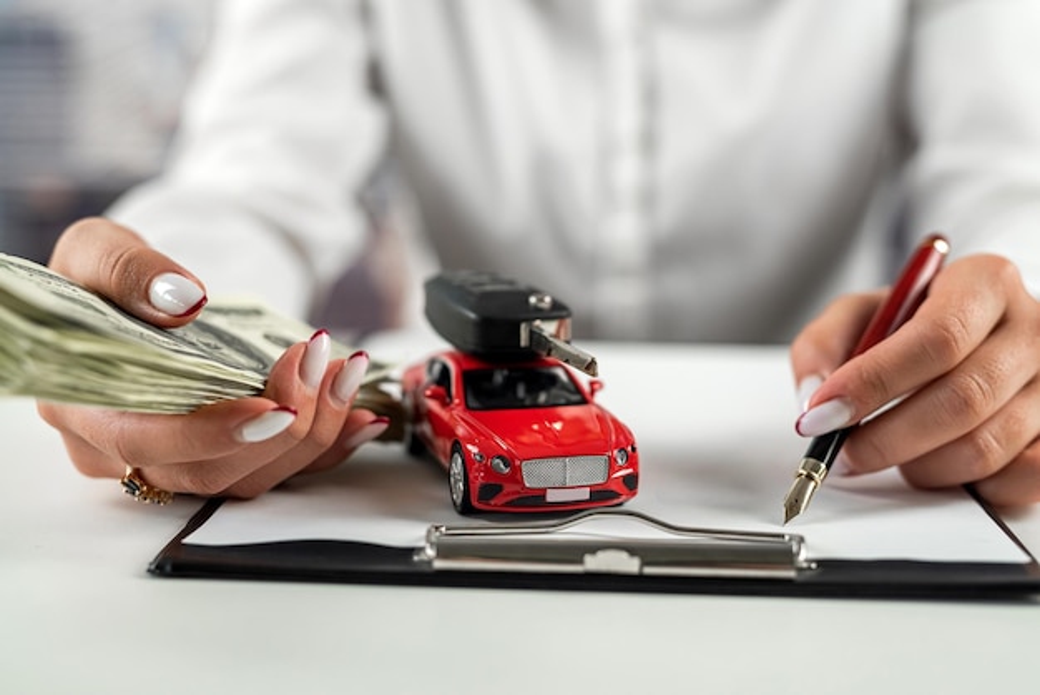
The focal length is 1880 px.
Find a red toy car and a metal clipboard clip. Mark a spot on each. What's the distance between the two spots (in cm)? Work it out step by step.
Red toy car: pixel (519, 434), depth: about 49.9 cm
Metal clipboard clip: pixel (615, 551), depth: about 46.9 cm
Gap across the image: about 3.7 cm
Depth gap = 49.9 - 46.9 = 3.0 cm
Straight-line distance = sqrt(gap across the image^2 + depth gap^2) = sqrt(3.7^2 + 3.0^2) = 4.8 cm
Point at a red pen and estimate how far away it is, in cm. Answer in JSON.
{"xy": [871, 338], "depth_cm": 56.7}
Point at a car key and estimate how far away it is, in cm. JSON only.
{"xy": [500, 318], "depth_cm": 52.5}
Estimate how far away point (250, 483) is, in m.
0.52
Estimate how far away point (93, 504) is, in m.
0.53
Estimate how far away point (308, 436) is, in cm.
51.5
